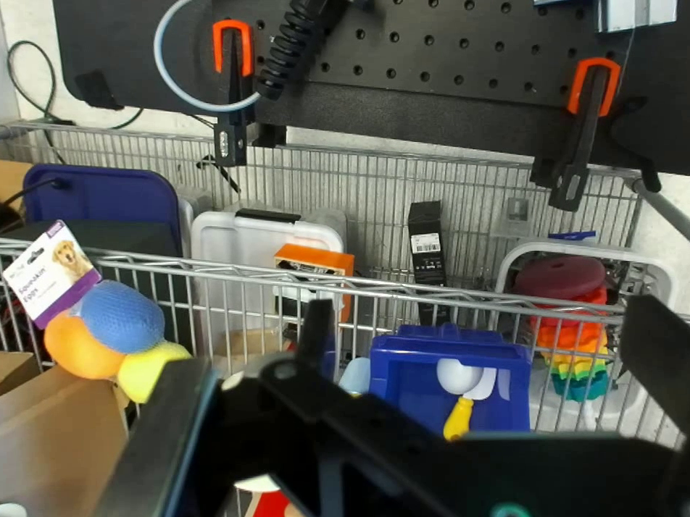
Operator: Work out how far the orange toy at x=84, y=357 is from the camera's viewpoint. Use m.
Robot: Estimated at 0.54 meters.
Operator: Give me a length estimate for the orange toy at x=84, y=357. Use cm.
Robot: It's 8 centimeters long.
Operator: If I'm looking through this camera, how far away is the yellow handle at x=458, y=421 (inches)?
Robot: Approximately 21 inches.
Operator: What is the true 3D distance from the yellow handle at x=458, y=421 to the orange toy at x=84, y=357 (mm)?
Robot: Best guess: 384 millimeters.
